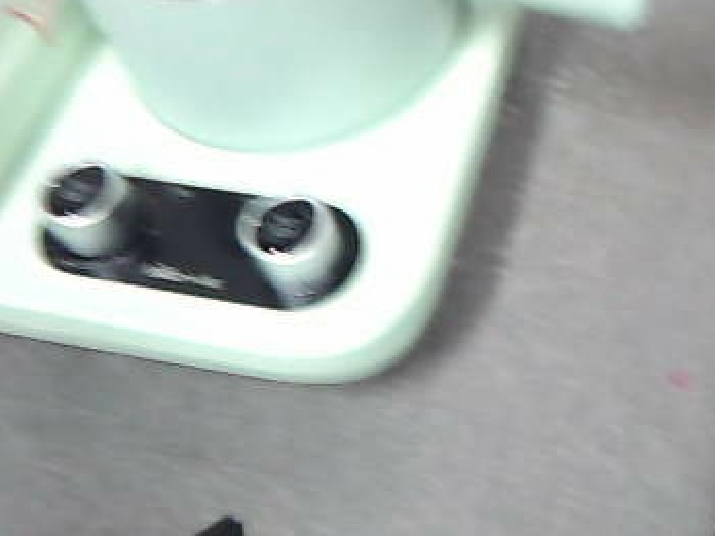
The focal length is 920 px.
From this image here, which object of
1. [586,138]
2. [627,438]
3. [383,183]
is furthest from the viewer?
[586,138]

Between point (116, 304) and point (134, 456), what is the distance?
0.220ft

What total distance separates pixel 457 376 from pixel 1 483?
19.0 centimetres

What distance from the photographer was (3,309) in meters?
0.380

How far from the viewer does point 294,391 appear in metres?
0.391

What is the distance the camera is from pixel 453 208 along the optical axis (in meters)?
0.366

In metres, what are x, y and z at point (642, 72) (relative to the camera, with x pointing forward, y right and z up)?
(0.456, 0.142, 0.098)

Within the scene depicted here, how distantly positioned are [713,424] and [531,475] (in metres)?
0.074

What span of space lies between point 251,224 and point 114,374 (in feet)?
0.366

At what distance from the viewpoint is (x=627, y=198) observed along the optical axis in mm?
413

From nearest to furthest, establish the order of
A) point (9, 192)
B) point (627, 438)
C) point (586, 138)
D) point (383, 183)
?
point (627, 438)
point (383, 183)
point (9, 192)
point (586, 138)

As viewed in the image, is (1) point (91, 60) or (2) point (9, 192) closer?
(2) point (9, 192)

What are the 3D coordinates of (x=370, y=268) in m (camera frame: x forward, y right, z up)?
(0.352, 0.005, 0.000)

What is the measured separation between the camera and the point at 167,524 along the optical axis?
36.9cm

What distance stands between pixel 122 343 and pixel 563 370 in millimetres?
175

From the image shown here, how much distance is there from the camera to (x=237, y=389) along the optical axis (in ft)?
1.306

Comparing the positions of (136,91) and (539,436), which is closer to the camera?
(539,436)

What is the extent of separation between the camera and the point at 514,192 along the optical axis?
0.429 m

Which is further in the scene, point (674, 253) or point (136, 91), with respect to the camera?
point (136, 91)

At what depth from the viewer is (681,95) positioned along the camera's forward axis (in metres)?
0.443

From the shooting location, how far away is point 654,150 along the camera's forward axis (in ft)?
1.399

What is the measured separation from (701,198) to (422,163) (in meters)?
0.132

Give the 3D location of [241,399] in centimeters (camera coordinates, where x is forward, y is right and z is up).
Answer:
(39.5, -4.8, -5.5)
